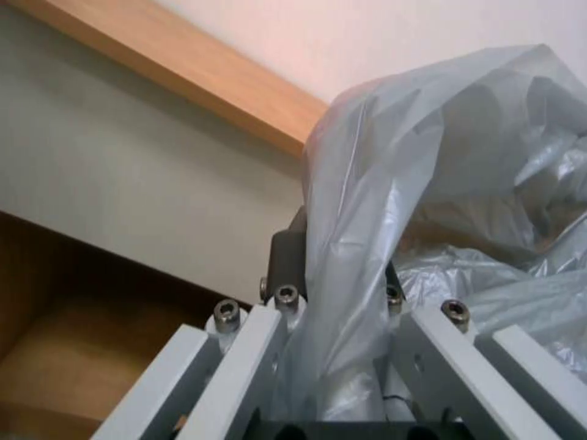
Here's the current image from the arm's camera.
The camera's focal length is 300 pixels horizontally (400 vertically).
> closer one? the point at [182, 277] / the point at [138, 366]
the point at [182, 277]
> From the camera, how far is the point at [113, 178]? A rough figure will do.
approx. 273 mm
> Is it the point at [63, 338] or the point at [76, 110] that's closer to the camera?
the point at [76, 110]
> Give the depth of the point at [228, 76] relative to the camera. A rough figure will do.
approx. 330 mm
